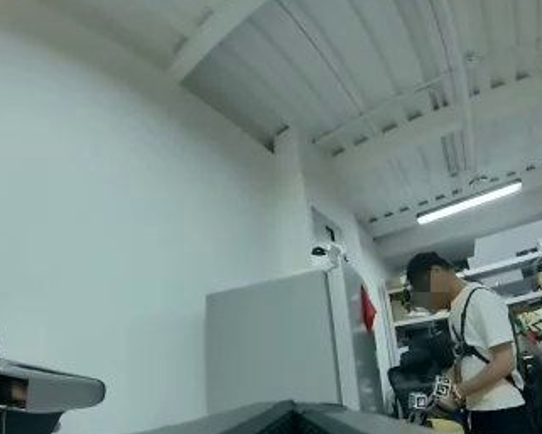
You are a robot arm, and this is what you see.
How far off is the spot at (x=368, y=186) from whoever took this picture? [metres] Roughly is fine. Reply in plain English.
It's roughly 2.9 meters from the lens.
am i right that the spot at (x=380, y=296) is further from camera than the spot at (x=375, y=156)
Yes
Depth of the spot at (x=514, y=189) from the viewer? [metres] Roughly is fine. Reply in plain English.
The spot at (x=514, y=189) sits about 2.0 meters away.
